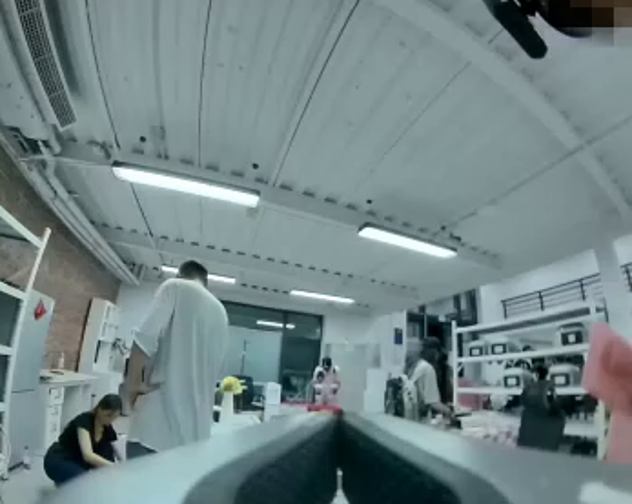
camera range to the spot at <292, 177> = 2.53 meters
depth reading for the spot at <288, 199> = 2.63 meters
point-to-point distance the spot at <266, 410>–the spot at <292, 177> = 4.18 meters
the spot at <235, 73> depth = 1.59 meters
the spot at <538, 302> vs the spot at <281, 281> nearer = the spot at <281, 281>
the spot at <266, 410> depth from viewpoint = 4.53 meters
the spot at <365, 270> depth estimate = 4.47 meters
